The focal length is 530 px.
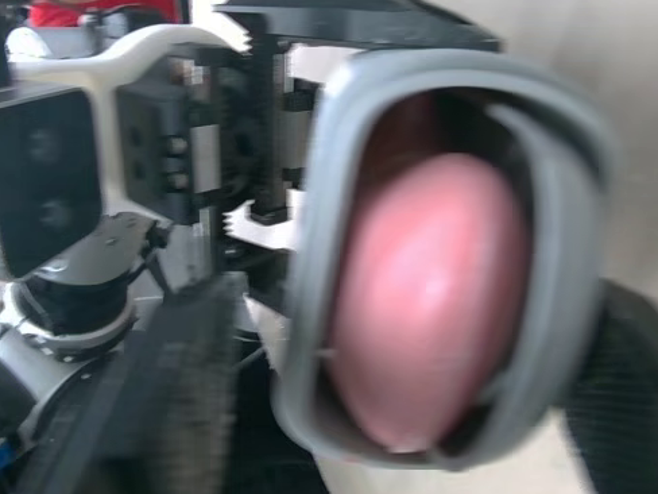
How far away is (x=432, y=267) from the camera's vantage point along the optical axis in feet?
0.209

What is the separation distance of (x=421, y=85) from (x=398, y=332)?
0.032 meters

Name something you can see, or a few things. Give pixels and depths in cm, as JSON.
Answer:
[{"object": "pink soap bar", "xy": [428, 300], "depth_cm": 6.4}]

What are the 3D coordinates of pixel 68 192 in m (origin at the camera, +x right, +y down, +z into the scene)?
(-0.062, -0.013, 0.126)

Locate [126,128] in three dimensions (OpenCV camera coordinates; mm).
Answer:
(-53, -31, 139)

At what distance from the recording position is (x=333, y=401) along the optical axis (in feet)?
0.263

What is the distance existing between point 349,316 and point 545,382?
0.027 metres

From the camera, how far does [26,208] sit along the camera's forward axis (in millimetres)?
114

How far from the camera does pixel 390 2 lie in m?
0.099

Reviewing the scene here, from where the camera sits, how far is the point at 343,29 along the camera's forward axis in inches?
4.47

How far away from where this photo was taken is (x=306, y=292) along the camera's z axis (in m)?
0.074

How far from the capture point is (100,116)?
5.36 inches

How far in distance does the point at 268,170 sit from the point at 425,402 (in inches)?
4.01

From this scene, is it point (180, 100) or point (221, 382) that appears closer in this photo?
point (221, 382)

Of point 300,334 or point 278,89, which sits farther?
point 278,89

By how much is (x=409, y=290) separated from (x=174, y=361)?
31 mm

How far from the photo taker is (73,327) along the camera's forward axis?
0.301 meters
